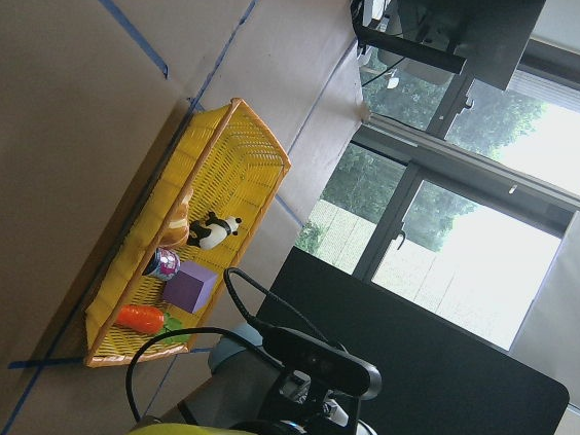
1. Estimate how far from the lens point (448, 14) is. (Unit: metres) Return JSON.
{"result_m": 1.148}
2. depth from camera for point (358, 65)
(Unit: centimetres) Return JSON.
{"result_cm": 124.7}
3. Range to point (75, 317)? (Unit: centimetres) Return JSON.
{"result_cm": 64.1}
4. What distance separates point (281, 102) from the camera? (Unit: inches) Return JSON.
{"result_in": 36.1}
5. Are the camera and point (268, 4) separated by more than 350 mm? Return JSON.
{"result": true}
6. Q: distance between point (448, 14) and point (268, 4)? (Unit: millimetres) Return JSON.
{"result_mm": 610}
